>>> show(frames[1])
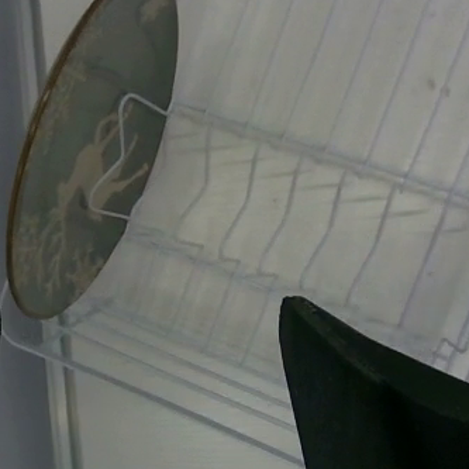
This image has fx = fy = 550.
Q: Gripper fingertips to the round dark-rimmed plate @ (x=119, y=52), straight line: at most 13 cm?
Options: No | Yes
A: No
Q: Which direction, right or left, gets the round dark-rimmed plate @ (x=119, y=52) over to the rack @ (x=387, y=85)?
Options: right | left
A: right
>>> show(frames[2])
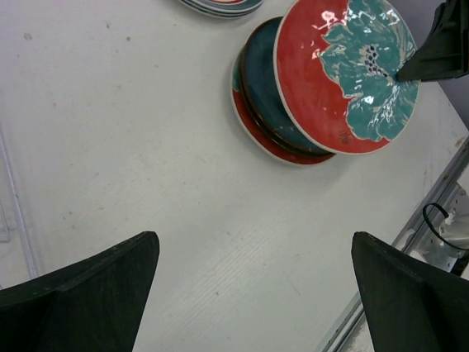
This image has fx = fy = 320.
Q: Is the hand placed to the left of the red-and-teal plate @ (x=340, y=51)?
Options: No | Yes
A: Yes
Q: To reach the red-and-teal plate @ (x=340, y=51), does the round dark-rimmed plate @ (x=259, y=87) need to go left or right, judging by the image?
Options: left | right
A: right
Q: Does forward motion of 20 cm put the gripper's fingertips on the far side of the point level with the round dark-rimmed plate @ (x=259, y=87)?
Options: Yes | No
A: No
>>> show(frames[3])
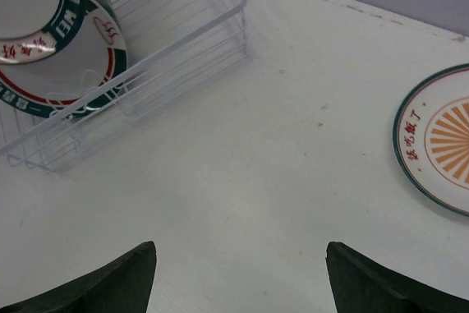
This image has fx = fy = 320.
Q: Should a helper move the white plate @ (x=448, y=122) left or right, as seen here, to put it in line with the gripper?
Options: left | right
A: left
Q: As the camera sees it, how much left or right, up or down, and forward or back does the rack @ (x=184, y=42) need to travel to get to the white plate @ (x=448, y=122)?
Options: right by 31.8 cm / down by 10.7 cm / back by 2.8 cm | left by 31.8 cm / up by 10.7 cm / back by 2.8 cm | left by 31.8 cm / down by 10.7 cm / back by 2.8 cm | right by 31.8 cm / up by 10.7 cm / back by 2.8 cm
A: right by 31.8 cm / down by 10.7 cm / back by 2.8 cm
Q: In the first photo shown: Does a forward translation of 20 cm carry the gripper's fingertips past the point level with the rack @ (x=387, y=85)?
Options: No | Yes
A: No
